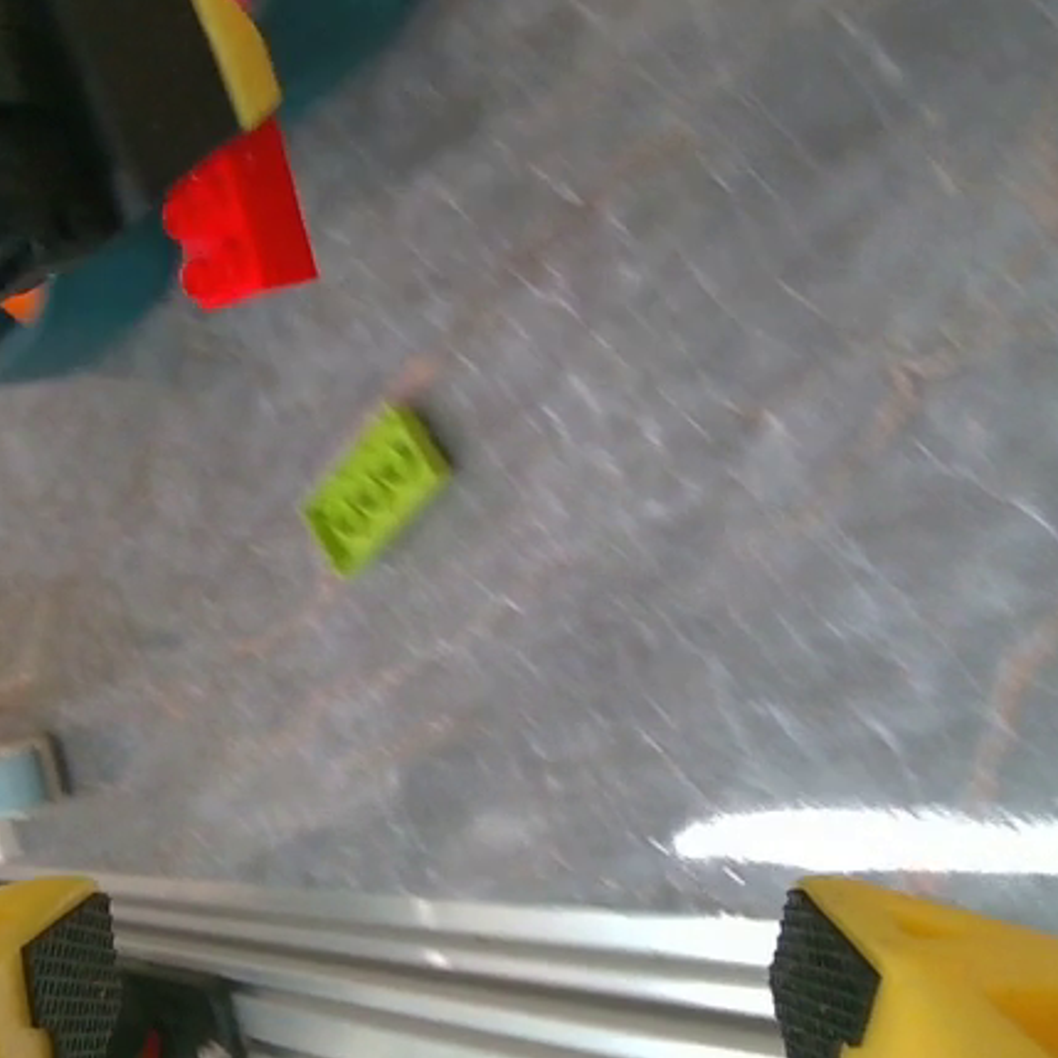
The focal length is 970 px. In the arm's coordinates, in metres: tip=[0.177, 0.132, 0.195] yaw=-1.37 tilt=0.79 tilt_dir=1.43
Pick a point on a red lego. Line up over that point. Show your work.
Red lego: at (235, 218)
Going straight down, the gripper lands at: (985, 585)
Error right in the picture ≈ -0.156 m
Error up in the picture ≈ 0.086 m
Picture right, in the arm's axes = (cos(yaw), sin(yaw)) = (cos(-1.37), sin(-1.37)) = (0.199, -0.980)
Picture up, in the arm's axes = (-sin(yaw), cos(yaw)) = (0.980, 0.199)
Move = error right · picture right + error up · picture up = -0.156 · (0.199, -0.980) + 0.086 · (0.980, 0.199) = (0.053, 0.170) m
Goal = tip + move = (0.177, 0.132) + (0.053, 0.170) = (0.230, 0.302) m
Length of the move = √(0.053² + 0.170²) = 0.178 m
Lined up already (within 0.02 m)? 0.178 ≥ 0.02, so no
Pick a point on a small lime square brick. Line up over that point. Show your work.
Small lime square brick: at (393, 467)
Going straight down, the gripper lands at: (985, 585)
Error right in the picture ≈ -0.185 m
Error up in the picture ≈ 0.013 m
Picture right, in the arm's axes = (cos(yaw), sin(yaw)) = (cos(-1.37), sin(-1.37)) = (0.199, -0.980)
Picture up, in the arm's axes = (-sin(yaw), cos(yaw)) = (0.980, 0.199)
Move = error right · picture right + error up · picture up = -0.185 · (0.199, -0.980) + 0.013 · (0.980, 0.199) = (-0.024, 0.184) m
Goal = tip + move = (0.177, 0.132) + (-0.024, 0.184) = (0.153, 0.316) m
Length of the move = √((-0.024)² + 0.184²) = 0.186 m
Lined up already (within 0.02 m)? 0.186 ≥ 0.02, so no
